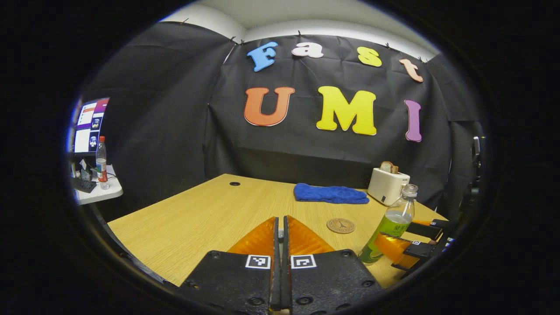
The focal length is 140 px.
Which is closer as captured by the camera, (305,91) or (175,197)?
(175,197)

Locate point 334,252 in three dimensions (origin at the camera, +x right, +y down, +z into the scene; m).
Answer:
(0.037, 0.071, 0.068)

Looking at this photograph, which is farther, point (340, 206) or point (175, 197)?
point (340, 206)

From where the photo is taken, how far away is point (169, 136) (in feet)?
1.92

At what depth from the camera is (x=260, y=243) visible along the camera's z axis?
91 mm

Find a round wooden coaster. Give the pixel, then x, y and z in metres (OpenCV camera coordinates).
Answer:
(341, 225), at (0.173, 0.215, 0.322)

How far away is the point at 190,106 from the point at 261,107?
458 mm

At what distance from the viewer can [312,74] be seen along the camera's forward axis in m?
0.67

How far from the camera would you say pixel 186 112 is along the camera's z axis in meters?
0.65

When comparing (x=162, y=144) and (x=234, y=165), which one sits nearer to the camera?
(x=162, y=144)

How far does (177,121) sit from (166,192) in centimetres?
47.1

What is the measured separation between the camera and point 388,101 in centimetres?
54.3

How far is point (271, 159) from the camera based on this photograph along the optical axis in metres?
0.74

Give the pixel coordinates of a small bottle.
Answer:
[101, 162]

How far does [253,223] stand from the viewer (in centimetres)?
32.6

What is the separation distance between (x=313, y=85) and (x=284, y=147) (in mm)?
441

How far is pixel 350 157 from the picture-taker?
0.64 meters

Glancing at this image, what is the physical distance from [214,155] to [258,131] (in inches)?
13.99

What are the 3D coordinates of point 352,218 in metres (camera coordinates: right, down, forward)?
(0.237, 0.218, 0.368)
